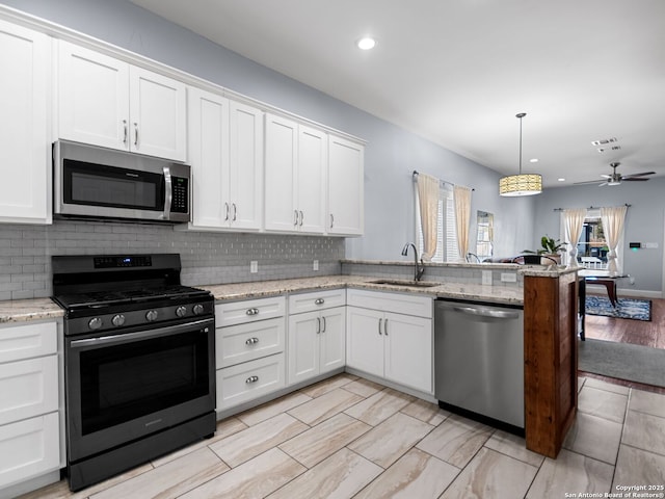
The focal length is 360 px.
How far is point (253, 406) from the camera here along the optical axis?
2656 millimetres

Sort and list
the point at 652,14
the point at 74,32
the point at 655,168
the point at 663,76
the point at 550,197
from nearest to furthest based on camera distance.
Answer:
1. the point at 74,32
2. the point at 652,14
3. the point at 663,76
4. the point at 655,168
5. the point at 550,197

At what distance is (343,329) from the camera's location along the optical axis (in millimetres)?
3252

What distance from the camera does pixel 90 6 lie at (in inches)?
93.1

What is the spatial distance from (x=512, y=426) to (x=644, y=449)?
28.5 inches

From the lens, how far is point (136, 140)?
2254 mm

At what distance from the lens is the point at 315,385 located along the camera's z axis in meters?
3.10

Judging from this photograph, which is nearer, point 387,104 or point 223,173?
point 223,173

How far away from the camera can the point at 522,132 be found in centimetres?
539

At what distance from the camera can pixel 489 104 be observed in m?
4.34

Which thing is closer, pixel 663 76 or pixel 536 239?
pixel 663 76

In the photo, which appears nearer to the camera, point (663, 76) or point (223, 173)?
point (223, 173)

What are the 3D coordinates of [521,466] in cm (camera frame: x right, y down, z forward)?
(104, 120, 198)

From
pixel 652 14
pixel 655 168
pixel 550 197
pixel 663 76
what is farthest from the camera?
pixel 550 197

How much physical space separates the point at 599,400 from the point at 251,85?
3978 mm

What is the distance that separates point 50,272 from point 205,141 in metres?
1.29

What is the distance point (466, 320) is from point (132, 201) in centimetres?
231

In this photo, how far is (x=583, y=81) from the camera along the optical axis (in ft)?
12.1

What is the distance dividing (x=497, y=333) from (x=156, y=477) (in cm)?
213

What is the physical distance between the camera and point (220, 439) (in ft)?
7.36

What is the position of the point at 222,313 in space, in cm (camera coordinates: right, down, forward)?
(-73, 43, 239)

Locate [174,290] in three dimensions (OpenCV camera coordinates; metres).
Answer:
(-1.02, 0.27, 2.30)

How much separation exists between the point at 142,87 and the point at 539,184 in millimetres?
4866
